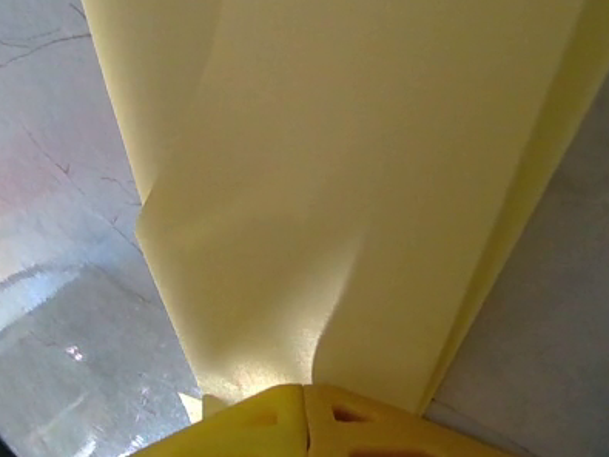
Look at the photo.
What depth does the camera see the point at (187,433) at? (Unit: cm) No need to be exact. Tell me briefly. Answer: Looks like 8 centimetres.
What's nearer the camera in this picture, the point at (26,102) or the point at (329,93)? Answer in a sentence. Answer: The point at (329,93) is the nearer one.
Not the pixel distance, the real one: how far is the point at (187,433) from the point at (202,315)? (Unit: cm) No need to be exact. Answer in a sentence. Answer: It's about 3 centimetres.
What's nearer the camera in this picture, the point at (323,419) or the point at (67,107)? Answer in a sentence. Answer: The point at (323,419) is closer to the camera.
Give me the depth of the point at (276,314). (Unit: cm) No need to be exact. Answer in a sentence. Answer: Its depth is about 9 centimetres.
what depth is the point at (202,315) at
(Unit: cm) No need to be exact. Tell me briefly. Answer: Close to 10 centimetres.
